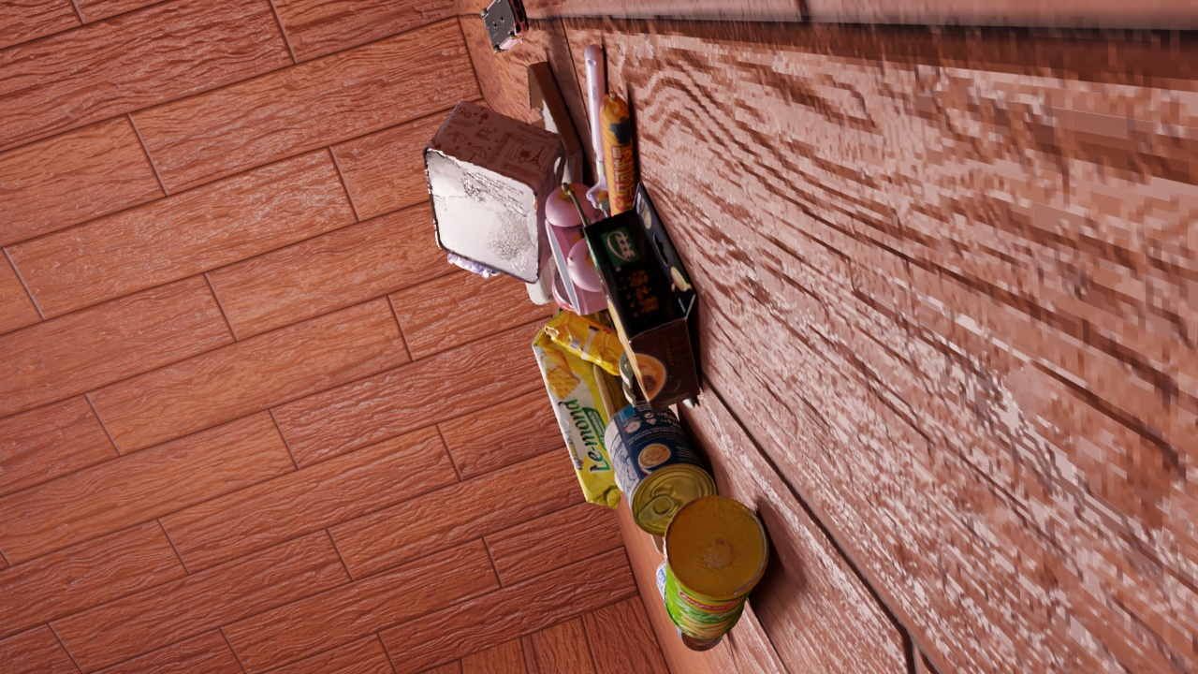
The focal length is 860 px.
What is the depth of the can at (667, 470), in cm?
77.1
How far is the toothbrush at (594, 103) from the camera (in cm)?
67.2
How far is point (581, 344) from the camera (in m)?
0.918
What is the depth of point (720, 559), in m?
0.638
